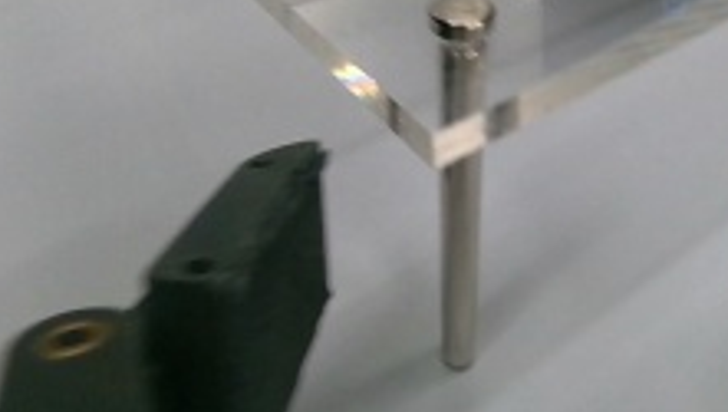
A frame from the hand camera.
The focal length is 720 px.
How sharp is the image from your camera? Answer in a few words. Somewhat blurry and soft
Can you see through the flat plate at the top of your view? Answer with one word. Yes
depth of the corner pin near (459, 199)
A rough figure will do. Don't use digits. ten centimetres
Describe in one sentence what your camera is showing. A dark gripper part with a brass-colored ring is beside the corner of a clear plate, which has a metal pin running through it, above a plain grey surface.
Camera-to-point at (215, 54) range? A rough figure will do. Don't use digits. seventeen centimetres
